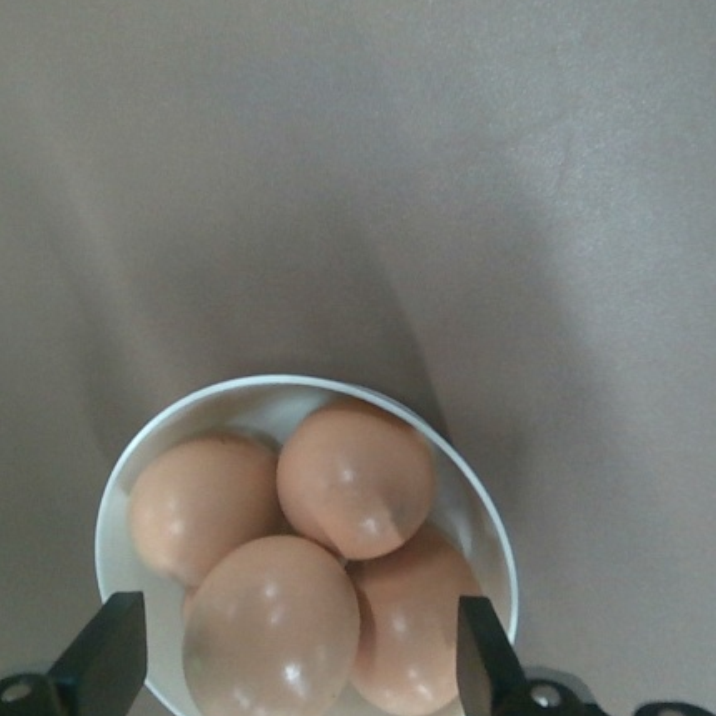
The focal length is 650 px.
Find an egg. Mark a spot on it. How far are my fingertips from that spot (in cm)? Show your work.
Where the fingertips would meet: at (306, 628), depth: about 16.4 cm
Egg: at (270, 633), depth: about 14.8 cm
Ahead = object depth - fingertip depth = 14.8 - 16.4 = -1.6 cm
Right of the fingertips: about -0.7 cm
Down from the fingertips: about -0.5 cm
Total distance = sqrt(ahead^2 + right^2 + down^2) = sqrt((-1.6)^2 + (-0.7)^2 + (-0.5)^2) = 1.8 cm
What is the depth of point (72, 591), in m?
0.245
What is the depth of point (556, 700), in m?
0.109
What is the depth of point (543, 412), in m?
0.195
